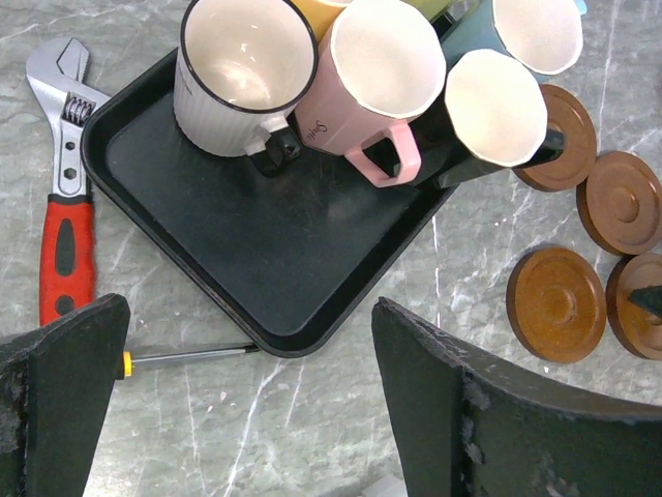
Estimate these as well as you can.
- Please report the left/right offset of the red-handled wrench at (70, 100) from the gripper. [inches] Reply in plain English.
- To line the gripper up with the red-handled wrench at (70, 100), it needs to move 5.5 in left.
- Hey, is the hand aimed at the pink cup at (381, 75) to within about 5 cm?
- Nope.
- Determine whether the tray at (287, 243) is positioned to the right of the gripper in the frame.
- Yep.
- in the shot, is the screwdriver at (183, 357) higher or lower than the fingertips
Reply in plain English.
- In the shot, the screwdriver at (183, 357) appears lower than the fingertips.
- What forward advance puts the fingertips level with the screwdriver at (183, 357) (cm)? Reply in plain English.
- In the pointing direction, the distance still to close between the jaws and the screwdriver at (183, 357) is 6.8 cm.
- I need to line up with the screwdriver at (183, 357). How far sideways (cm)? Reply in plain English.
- To be in line with the screwdriver at (183, 357), the fingertips should slide 5.6 cm left.
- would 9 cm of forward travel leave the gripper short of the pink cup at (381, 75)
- Yep.
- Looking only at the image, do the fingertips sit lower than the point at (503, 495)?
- Nope.
